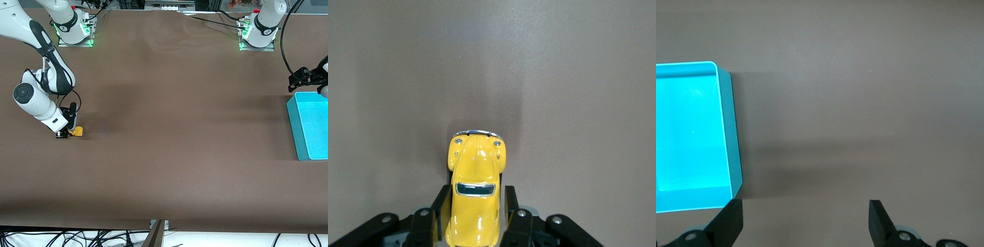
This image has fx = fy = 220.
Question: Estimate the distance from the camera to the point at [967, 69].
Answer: 57 centimeters, roughly.

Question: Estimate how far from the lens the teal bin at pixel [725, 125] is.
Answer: I'd estimate 47 centimeters.

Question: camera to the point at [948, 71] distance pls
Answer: It's about 57 centimeters away.

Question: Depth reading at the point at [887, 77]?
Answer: Around 56 centimeters.

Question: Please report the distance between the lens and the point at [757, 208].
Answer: I'd say 59 centimeters.

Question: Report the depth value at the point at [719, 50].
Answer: That's 53 centimeters.

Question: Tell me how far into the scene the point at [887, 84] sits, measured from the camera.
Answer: I'd estimate 57 centimeters.

